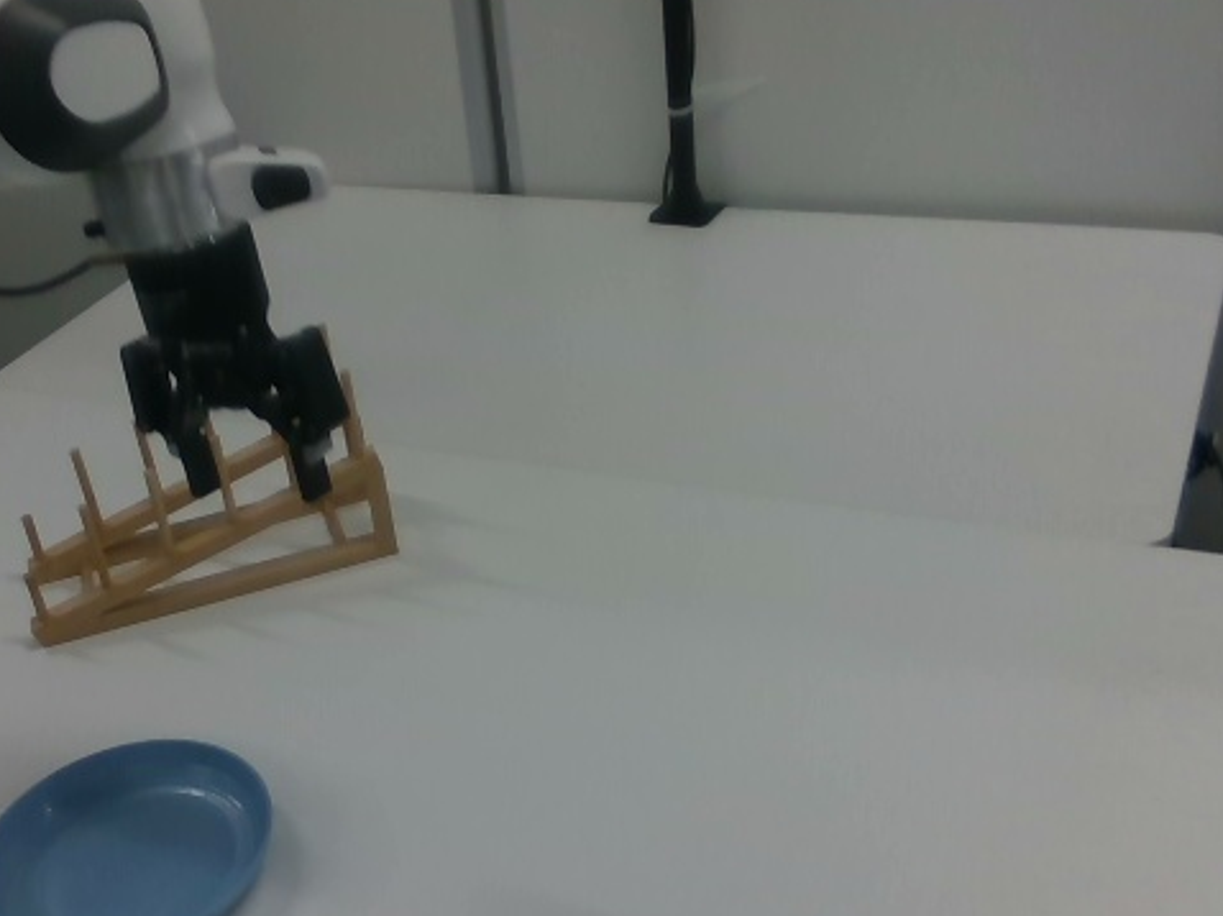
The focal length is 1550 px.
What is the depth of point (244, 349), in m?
0.893
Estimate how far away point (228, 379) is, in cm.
89.9
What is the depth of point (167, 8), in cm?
81.5
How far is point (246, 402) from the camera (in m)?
0.903
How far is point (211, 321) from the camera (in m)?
0.875
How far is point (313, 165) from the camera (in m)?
0.863
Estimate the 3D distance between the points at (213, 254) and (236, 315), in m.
0.037
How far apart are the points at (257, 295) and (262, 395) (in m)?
0.060
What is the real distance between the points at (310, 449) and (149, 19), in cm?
25.1
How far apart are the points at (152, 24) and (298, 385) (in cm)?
20.6
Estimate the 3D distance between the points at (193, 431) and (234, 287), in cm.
12.4
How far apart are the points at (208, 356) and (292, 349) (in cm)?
6.7
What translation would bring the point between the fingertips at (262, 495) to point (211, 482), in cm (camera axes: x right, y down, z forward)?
-3.5, -0.9, 2.3
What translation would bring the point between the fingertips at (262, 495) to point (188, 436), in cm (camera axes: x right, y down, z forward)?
-4.7, -3.7, 0.6
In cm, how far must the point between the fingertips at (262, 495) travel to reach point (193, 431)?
6.1
